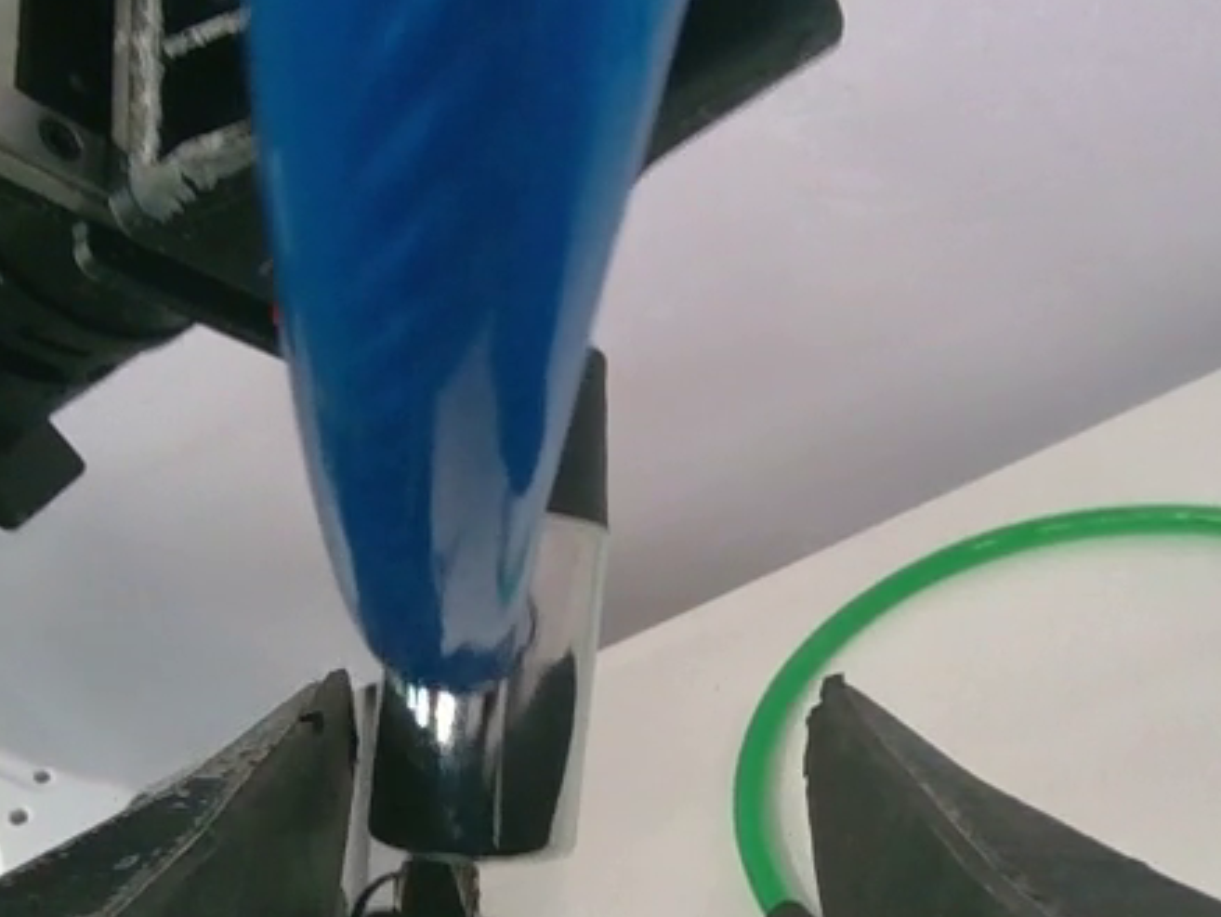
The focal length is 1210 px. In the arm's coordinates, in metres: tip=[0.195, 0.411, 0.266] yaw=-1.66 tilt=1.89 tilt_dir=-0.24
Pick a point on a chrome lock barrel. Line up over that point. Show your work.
Chrome lock barrel: at (480, 709)
Where the gripper would land: below the image
Offset right in the image ≈ -0.005 m
Offset up in the image ≈ -0.016 m, after correcting for the viewing angle (in raw pixels, the point is above the landing spot)
Image right, in the arm's axes = (cos(yaw), sin(yaw)) = (cos(-1.66), sin(-1.66)) = (-0.089, -0.996)
Image up, in the arm's axes = (-sin(yaw), cos(yaw)) = (0.996, -0.089)
Move = offset right × image right + offset up × image up = -0.005 × (-0.089, -0.996) + (-0.016) × (0.996, -0.089) = (-0.015, 0.006) m
Target = tip + move = (0.195, 0.411) + (-0.015, 0.006) = (0.180, 0.417) m
Length of the move = √((-0.015)² + 0.006²) = 0.016 m
Lined up before moving (within 0.02 m)? 0.016 < 0.02, so yes
